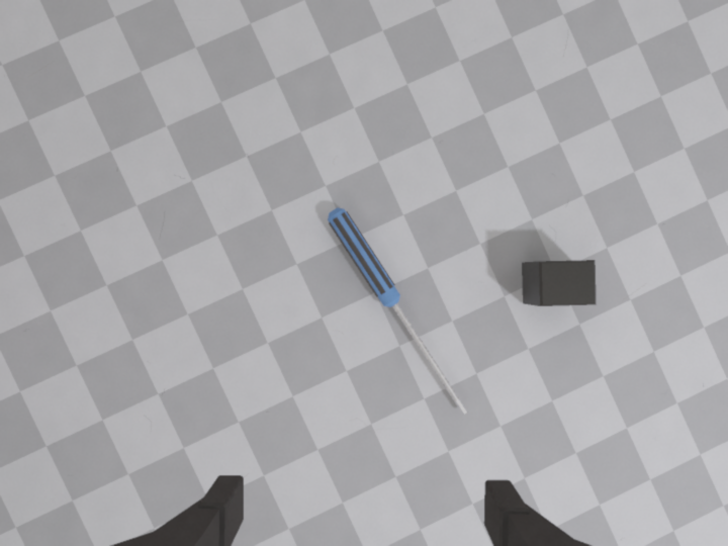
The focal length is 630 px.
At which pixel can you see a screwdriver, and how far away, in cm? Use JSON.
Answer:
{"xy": [379, 282], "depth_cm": 38.7}

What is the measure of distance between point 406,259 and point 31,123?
247mm

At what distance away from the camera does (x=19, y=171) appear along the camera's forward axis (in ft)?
1.271

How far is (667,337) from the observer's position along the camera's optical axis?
1.351 feet

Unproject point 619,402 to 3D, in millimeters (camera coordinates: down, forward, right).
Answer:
(85, 410, 166)

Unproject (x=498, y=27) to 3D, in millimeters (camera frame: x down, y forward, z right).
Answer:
(-158, 405, 87)

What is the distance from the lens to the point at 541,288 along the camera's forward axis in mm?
371

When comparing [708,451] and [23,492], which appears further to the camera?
[708,451]

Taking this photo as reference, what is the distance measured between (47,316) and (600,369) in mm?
352

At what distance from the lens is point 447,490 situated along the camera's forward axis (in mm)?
403

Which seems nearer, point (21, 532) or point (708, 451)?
point (21, 532)

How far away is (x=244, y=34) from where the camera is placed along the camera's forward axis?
0.396 m

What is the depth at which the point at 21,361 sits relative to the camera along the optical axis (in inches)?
15.25

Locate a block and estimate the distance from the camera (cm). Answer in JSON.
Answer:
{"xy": [559, 283], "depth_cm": 37.1}

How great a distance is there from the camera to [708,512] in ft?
1.356

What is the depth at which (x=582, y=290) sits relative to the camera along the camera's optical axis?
37.2cm

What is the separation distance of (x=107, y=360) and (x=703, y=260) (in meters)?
0.388

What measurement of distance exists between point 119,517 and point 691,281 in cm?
39.5
